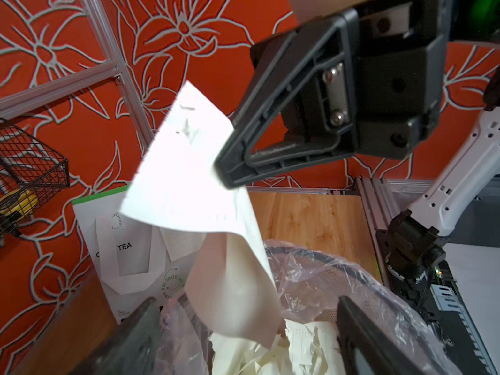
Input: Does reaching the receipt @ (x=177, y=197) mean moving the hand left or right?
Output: That's left.
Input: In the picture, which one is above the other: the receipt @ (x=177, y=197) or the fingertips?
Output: The receipt @ (x=177, y=197) appears above the fingertips in the picture.
